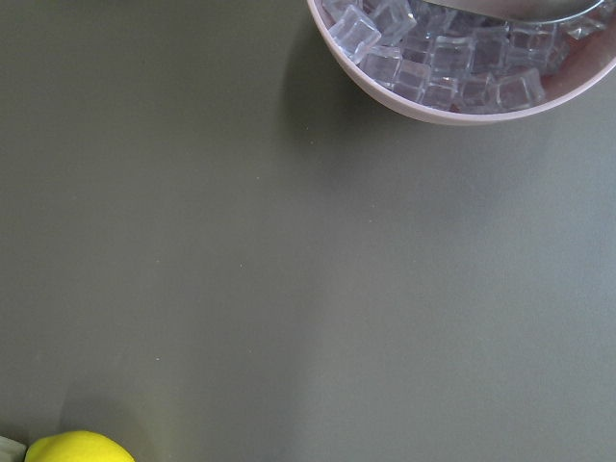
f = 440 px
From the camera's point of view, is point (441, 176) or the ice bowl seen at (452, 116) farther away? -> Looks like point (441, 176).
distance from camera to point (567, 271) in m? -> About 0.328 metres from the camera.
Distance of point (288, 185) from camera < 0.2 metres? -> No.
camera to point (166, 106) distance pls
Give it in m. -> The camera is 0.346 metres from point (166, 106).
Find the distance between point (578, 381) and the camera. Give it in m. -> Depth: 0.325 metres.
